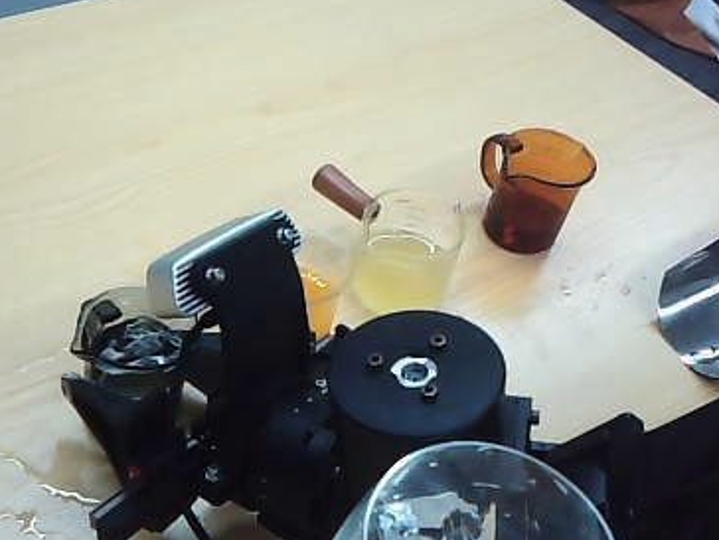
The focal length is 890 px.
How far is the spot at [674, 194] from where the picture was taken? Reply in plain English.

Its depth is about 677 millimeters.

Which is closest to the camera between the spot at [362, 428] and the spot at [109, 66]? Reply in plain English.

The spot at [362, 428], it seems.

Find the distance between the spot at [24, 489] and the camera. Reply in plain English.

Around 422 millimeters.

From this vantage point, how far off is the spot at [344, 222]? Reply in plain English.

Around 599 millimeters.

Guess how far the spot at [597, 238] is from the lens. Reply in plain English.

The depth is 629 millimeters.

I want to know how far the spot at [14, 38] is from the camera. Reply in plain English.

687 millimeters, roughly.

